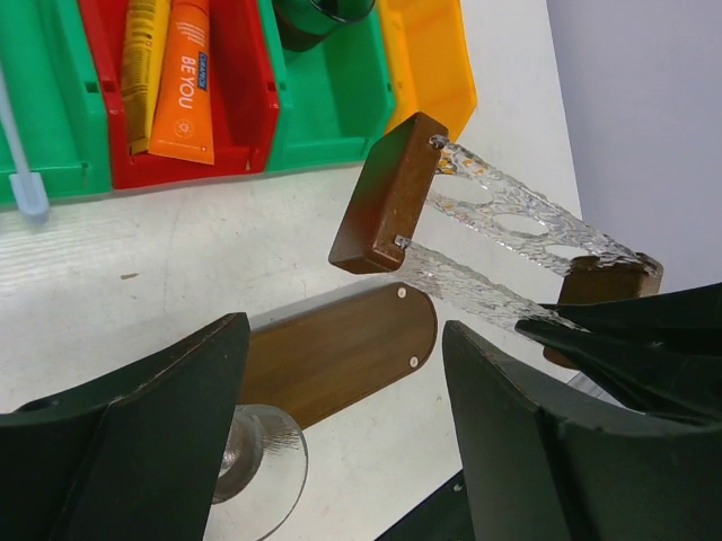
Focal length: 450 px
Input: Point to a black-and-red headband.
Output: not in view
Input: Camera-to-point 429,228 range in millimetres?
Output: ~543 mm
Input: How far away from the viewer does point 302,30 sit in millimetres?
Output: ~362 mm
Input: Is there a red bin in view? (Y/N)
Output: Y
